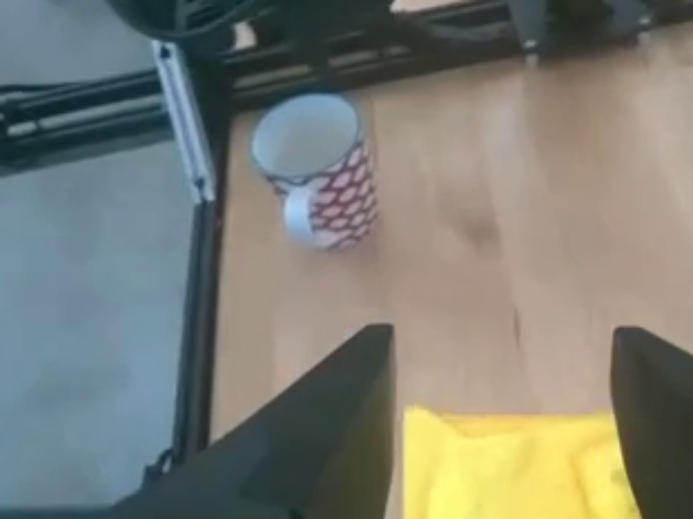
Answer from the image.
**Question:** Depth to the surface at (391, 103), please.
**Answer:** Approximately 69.9cm

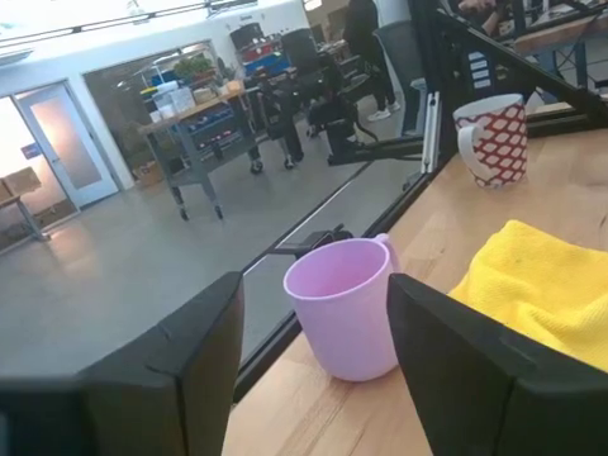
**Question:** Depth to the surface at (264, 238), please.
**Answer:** Approximately 278.3cm

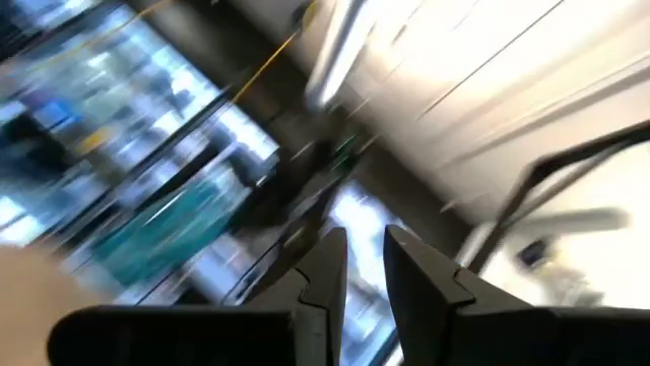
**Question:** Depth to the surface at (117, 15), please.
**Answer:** Approximately 283.9cm

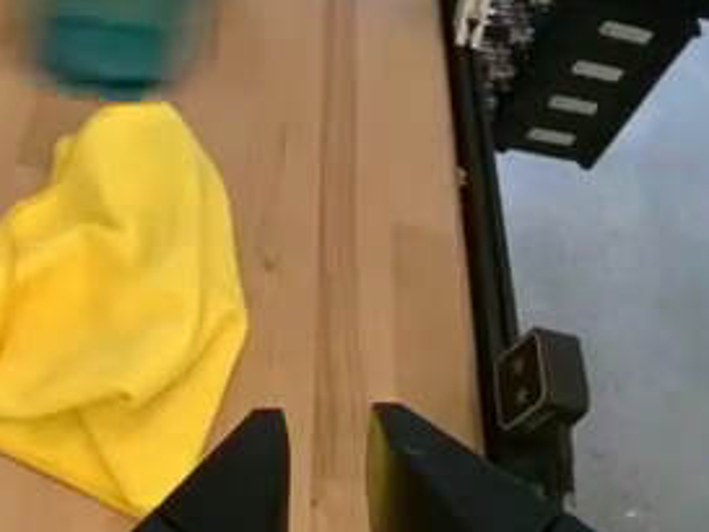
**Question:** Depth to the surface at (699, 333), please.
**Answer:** Approximately 185.0cm

